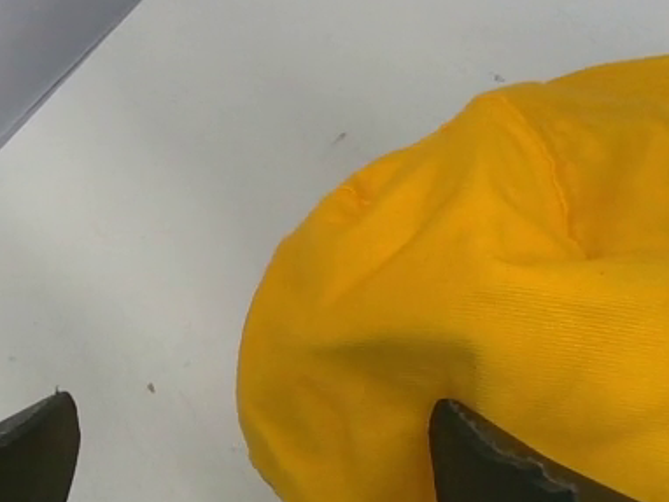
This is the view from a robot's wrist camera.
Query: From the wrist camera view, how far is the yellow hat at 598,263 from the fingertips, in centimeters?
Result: 7.8 centimeters
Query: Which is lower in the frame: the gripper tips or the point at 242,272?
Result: the gripper tips
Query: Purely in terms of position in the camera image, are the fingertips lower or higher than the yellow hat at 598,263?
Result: lower
